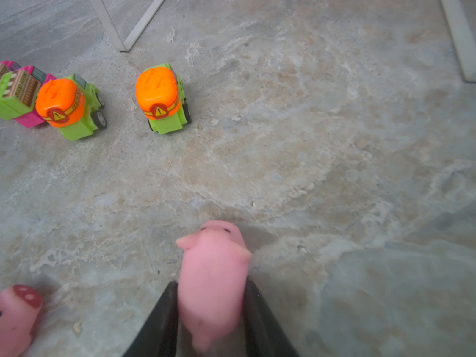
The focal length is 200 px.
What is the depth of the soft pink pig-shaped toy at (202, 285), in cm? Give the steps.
Actual span ~ 2.8 cm
Opposite edges: (178, 286), (244, 285)
Span in the image = sqrt((244 - 178)**2 + (286 - 285)**2) = 66 px
Depth = focal length * actual span / span in the image = 200 * 2.8 / 66 = 8.5 cm
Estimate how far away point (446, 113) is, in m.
0.129
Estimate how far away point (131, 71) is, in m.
0.190
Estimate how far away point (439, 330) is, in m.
0.085
